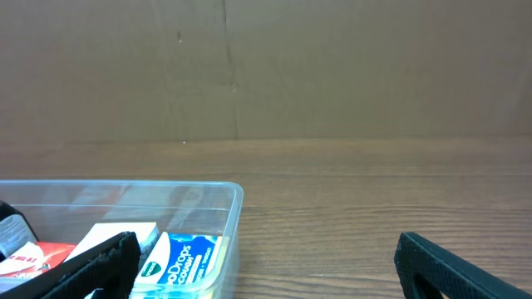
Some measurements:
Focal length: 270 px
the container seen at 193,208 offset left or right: left: 3.2 in
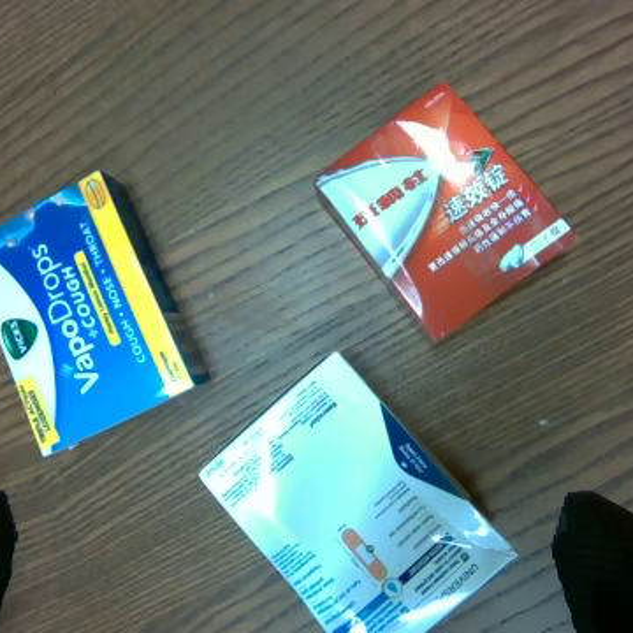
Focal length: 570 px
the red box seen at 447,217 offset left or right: right: 2.8 in
